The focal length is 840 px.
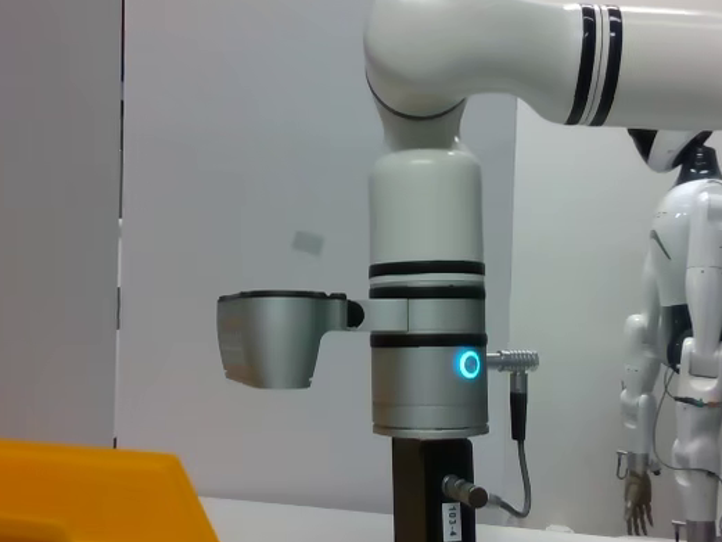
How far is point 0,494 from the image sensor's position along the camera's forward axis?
0.564 m

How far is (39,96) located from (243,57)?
0.220 m

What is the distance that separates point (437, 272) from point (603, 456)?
7.601ft

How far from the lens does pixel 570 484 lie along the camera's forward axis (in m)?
2.645

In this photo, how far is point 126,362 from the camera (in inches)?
34.39

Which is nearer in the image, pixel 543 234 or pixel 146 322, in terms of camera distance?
pixel 146 322

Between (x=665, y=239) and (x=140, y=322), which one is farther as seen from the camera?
(x=665, y=239)

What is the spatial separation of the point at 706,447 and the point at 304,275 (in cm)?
126.2

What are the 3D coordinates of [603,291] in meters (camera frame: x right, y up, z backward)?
(0.741, -0.064, -2.636)

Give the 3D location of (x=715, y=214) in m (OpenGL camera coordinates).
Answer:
(0.773, 0.124, -1.900)

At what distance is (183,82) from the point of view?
34.15 inches

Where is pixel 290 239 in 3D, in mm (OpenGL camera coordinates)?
(-72, 33, -860)

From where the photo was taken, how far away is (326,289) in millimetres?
858

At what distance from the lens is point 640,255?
103.04 inches

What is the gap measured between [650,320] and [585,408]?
16.81 inches

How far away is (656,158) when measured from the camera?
220.5cm

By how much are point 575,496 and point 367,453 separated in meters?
1.964

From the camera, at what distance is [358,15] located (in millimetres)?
849

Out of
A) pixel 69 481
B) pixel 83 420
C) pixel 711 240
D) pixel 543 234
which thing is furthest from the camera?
pixel 543 234

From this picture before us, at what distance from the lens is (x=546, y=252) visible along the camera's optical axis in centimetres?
267.4

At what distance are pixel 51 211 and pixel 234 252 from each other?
19.3 centimetres

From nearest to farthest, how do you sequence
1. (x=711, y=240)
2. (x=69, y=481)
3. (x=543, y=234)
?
(x=69, y=481) < (x=711, y=240) < (x=543, y=234)

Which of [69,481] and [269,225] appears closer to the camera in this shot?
[69,481]
